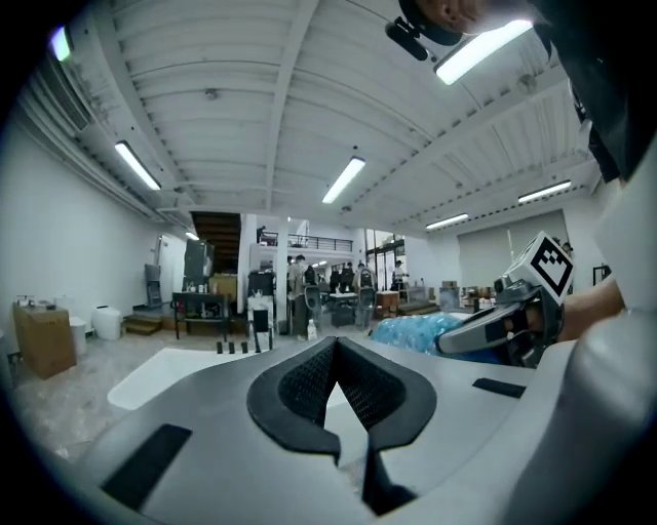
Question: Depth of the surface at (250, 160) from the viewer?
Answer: 75.6 inches.

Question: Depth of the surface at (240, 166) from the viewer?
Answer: 78.9 inches.

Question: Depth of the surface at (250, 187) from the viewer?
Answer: 93.8 inches.

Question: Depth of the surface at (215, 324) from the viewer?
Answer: 96.9 inches.

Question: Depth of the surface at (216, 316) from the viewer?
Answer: 100.9 inches.

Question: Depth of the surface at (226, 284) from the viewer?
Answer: 110.0 inches.

